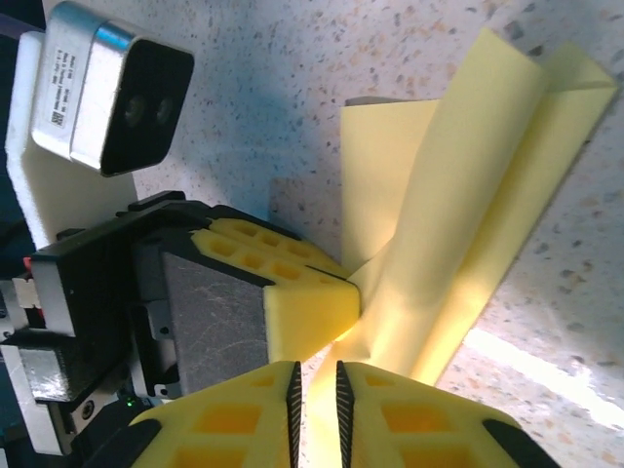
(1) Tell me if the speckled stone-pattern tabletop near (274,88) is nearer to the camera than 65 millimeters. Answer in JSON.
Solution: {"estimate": false}
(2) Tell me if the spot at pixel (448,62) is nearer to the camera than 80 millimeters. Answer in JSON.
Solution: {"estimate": false}
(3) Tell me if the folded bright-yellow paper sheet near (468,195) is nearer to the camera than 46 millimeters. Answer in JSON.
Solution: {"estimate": false}
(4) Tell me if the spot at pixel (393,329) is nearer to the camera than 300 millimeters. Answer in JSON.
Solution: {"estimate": true}
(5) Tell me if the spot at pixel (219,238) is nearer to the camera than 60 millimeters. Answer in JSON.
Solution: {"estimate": false}
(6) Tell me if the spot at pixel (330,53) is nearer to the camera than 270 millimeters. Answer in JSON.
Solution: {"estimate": true}
